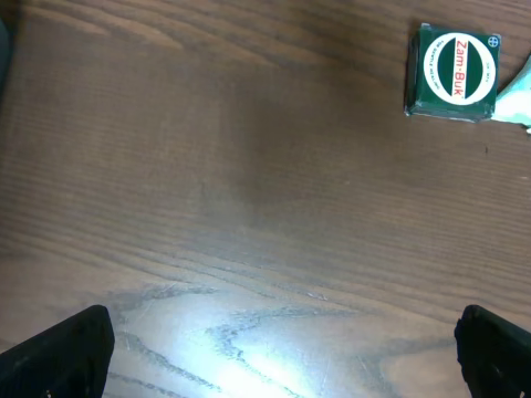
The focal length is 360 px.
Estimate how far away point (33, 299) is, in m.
0.27
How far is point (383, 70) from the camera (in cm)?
29.0
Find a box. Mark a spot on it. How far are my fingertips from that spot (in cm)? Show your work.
Where the fingertips would meet: pixel (277, 326), depth ≈ 9.5 cm
Box: pixel (451, 71), depth ≈ 26.2 cm
Forward = object depth - fingertip depth = 26.2 - 9.5 = 16.7 cm
Right of the fingertips ≈ 12.6 cm
Down from the fingertips ≈ -12.8 cm
Distance = √(forward² + right² + down²) = √(16.7² + 12.6² + (-12.8)²) = 24.5 cm
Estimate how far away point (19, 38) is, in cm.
28.2
